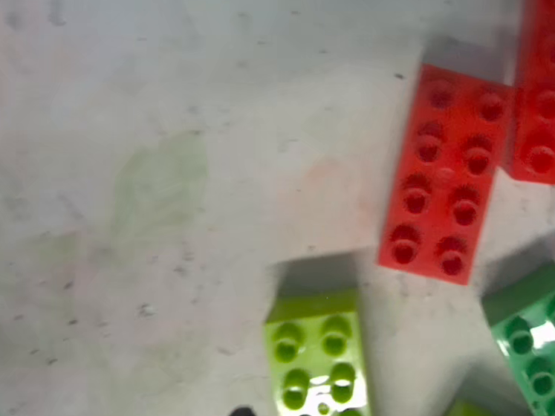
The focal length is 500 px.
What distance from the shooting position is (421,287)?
19.0cm

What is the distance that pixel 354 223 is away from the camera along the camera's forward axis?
190 millimetres

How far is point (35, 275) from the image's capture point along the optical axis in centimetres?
22.5

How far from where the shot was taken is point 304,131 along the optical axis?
18.5cm

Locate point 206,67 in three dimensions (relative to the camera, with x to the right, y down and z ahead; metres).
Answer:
(-0.024, -0.048, 0.188)

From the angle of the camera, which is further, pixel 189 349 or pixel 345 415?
pixel 189 349

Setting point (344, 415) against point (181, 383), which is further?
point (181, 383)

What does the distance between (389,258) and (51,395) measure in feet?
0.489

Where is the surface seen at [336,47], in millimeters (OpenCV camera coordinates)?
(22, -53, 174)

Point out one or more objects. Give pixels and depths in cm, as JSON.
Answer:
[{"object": "lime brick", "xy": [324, 388], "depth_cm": 18.5}]

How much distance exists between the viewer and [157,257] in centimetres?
21.1

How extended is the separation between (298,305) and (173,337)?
0.180ft

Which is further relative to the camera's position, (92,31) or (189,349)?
(189,349)

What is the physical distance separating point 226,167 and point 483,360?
0.395 feet

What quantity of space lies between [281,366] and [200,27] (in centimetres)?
11.5

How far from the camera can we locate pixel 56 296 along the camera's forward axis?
0.225m

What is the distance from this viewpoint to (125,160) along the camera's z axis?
20.4 cm

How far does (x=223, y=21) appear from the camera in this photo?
7.17 inches
